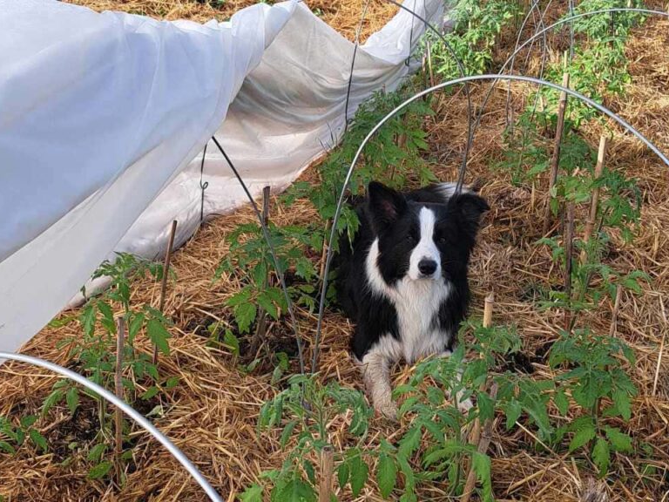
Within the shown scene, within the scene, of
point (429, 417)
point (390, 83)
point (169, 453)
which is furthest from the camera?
point (390, 83)

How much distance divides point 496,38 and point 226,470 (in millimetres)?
4696

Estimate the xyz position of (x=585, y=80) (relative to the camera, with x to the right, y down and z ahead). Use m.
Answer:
(1.33, -0.90, 3.84)

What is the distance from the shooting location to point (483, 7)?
17.8ft

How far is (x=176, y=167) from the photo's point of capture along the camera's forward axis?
7.52ft

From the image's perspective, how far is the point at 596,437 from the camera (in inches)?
97.9

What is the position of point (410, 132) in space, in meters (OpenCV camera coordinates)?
(0.40, -0.63, 3.83)

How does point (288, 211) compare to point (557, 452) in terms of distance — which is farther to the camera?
point (288, 211)

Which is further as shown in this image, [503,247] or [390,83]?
[390,83]

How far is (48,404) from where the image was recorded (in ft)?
7.60

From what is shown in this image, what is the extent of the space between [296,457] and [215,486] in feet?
2.78

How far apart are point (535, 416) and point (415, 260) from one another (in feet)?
3.78

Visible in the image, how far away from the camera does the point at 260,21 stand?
2827 millimetres

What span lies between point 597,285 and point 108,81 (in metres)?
2.56

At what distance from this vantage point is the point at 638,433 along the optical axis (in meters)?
2.76

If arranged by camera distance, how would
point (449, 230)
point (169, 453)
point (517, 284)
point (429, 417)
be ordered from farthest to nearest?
point (517, 284) → point (449, 230) → point (169, 453) → point (429, 417)

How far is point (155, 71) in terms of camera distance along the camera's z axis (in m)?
2.22

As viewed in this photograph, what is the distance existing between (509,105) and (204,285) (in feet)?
7.69

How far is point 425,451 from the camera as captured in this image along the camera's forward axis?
2476 mm

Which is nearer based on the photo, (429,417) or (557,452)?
(429,417)

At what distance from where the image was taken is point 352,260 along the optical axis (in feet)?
11.7

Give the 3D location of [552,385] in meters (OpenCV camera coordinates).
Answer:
(0.65, 0.40, 2.17)

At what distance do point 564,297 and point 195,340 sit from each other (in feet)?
5.15
